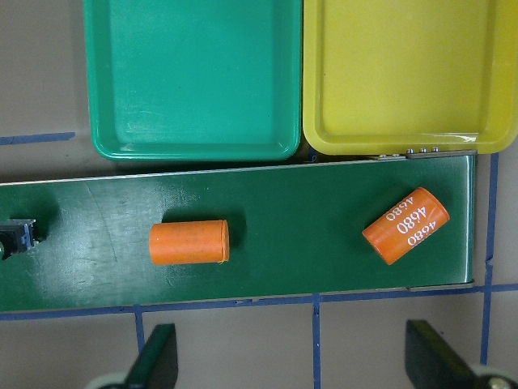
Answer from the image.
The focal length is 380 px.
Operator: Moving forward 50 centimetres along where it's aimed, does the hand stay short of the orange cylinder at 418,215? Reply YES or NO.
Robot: NO
